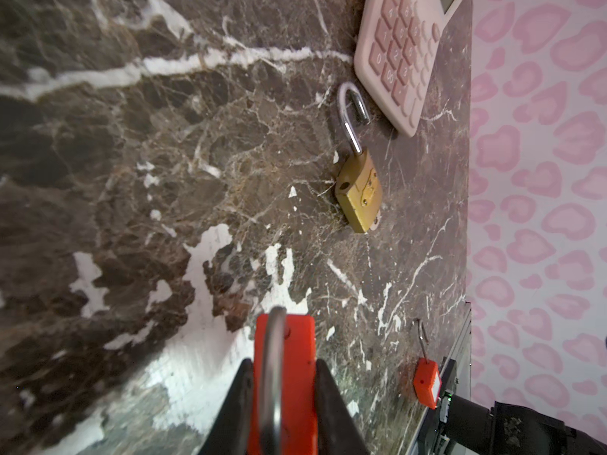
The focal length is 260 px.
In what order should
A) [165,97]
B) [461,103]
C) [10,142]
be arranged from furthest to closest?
[461,103] > [165,97] > [10,142]

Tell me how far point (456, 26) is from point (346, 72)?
1.251ft

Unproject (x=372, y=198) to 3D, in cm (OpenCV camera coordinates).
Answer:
(5.0, -2.0, 19.6)

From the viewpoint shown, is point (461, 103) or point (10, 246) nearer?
point (10, 246)

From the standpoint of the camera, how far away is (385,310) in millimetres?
271

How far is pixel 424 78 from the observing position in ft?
0.853

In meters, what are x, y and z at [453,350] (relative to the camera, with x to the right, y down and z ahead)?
(0.304, 0.237, 0.557)

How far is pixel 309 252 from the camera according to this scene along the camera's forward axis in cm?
16.9

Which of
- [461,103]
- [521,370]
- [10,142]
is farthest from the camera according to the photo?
[521,370]

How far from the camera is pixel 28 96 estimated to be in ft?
0.217

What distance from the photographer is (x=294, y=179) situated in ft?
0.508

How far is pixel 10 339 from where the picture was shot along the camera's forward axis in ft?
0.214

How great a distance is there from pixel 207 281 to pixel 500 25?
0.751 metres

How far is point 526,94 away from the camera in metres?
0.562

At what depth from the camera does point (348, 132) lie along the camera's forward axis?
18.3 centimetres

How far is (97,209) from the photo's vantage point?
0.080 m

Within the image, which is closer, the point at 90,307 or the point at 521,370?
the point at 90,307

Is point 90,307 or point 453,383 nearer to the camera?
point 90,307

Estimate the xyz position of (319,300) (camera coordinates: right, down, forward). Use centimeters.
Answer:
(1.0, 4.8, 18.1)

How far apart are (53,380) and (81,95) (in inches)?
3.32

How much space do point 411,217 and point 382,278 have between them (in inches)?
3.74

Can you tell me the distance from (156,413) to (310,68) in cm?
18.5

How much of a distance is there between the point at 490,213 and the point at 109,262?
29.42 inches
